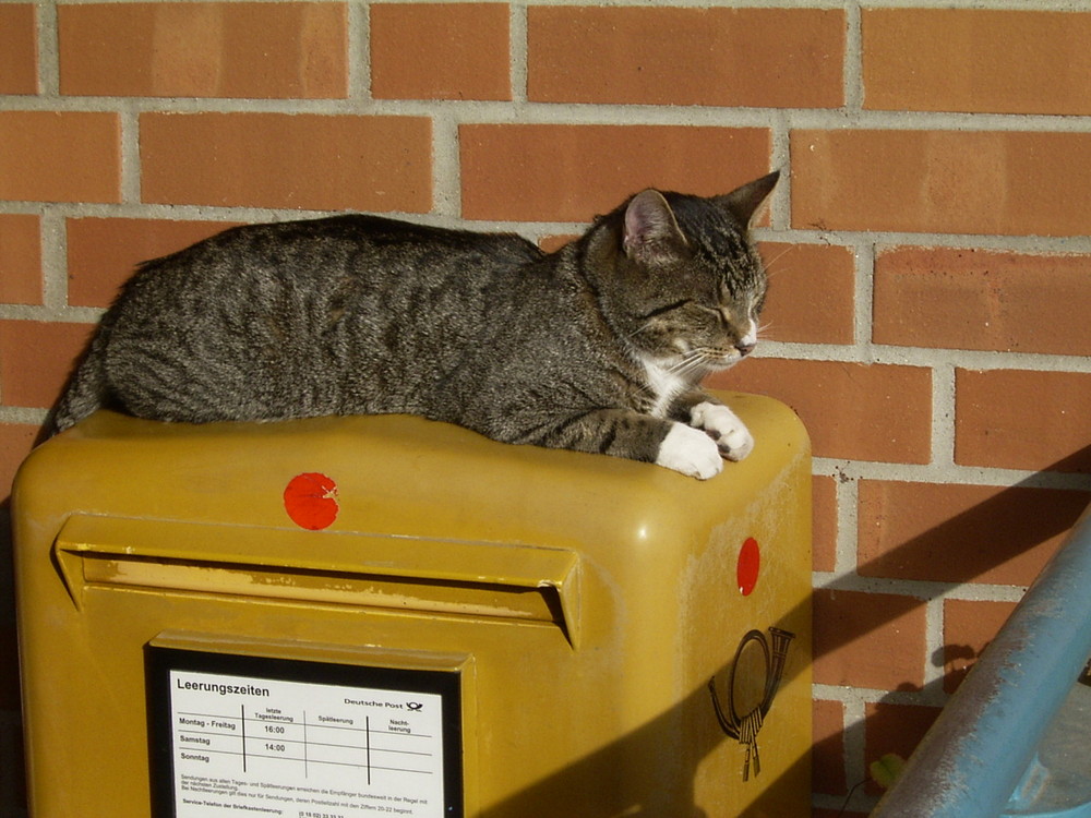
Input: Can you tell how far the red brick seen at (686,56) is from the camera in feet? Roughly is fine. Tell me briefly.
Output: Somewhere near 4 feet.
